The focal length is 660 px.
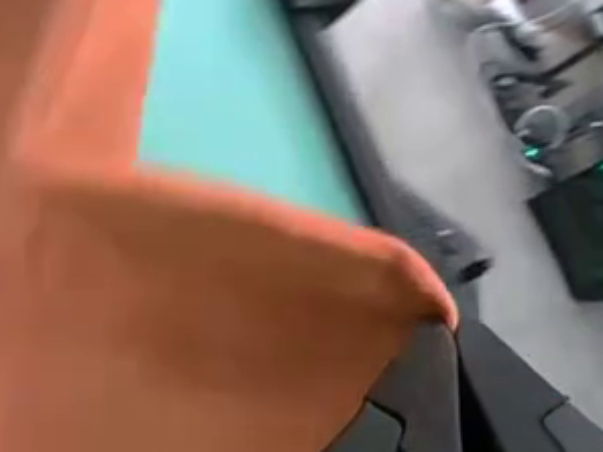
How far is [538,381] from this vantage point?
0.077 metres

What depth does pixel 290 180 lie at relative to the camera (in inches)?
14.22

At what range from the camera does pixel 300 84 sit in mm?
409

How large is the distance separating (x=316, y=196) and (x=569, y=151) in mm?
2237

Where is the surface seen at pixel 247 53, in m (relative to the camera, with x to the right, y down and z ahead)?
(-0.030, -0.099, 0.389)

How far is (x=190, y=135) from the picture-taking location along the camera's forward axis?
327 millimetres

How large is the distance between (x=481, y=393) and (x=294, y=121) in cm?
32.3

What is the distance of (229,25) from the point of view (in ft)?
1.281

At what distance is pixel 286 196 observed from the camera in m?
0.352

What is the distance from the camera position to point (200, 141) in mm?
329

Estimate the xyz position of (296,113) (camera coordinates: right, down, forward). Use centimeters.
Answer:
(-0.2, -6.6, 39.3)

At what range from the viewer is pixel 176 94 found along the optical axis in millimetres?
334

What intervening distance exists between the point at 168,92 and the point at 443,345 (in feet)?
0.868

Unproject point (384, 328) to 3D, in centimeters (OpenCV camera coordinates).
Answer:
(1.5, 1.8, 11.6)

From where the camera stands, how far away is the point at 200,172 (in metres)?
0.319
